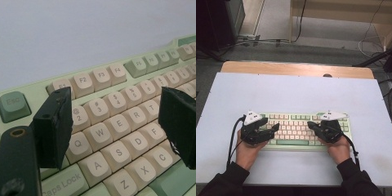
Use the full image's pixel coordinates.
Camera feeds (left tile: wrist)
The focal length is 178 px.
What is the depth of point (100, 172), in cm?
11.4
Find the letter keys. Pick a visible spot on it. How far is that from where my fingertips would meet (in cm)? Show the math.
Where the fingertips would meet: pixel (113, 101), depth ≈ 11.2 cm
Letter keys: pixel (117, 134), depth ≈ 13.6 cm
Forward = object depth - fingertip depth = 13.6 - 11.2 = 2.4 cm
Right of the fingertips ≈ 0.5 cm
Down from the fingertips ≈ 2.6 cm
Total distance = √(forward² + right² + down²) = √(2.4² + 0.5² + 2.6²) = 3.6 cm
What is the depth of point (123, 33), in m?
0.28
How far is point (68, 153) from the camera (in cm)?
11.8
